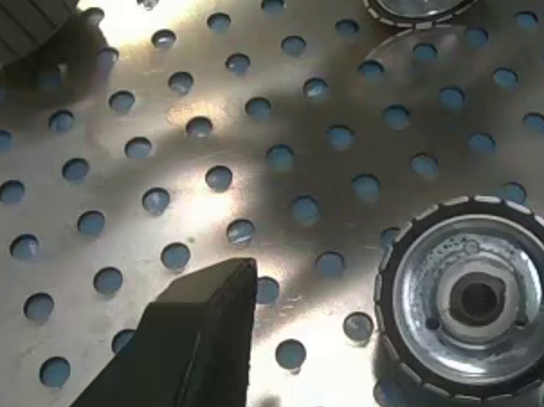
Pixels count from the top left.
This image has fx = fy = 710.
- viewer distance to the spot at pixel x=526, y=238: 0.118m
- estimated 3D distance, the spot at pixel x=157, y=67 to the spot at pixel x=65, y=213: 0.044m
- the spot at pixel x=543, y=391-the spot at pixel x=157, y=67 closer to camera: The spot at pixel x=543, y=391
